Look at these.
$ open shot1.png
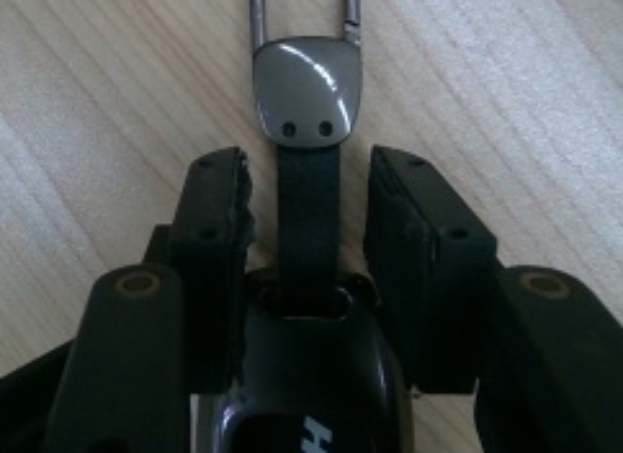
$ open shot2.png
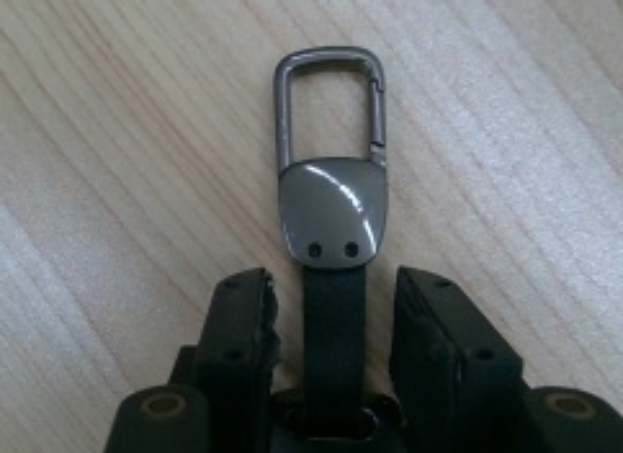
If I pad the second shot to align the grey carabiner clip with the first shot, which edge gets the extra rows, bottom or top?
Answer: bottom
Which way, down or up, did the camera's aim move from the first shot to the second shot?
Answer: up
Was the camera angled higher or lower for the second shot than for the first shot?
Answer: higher
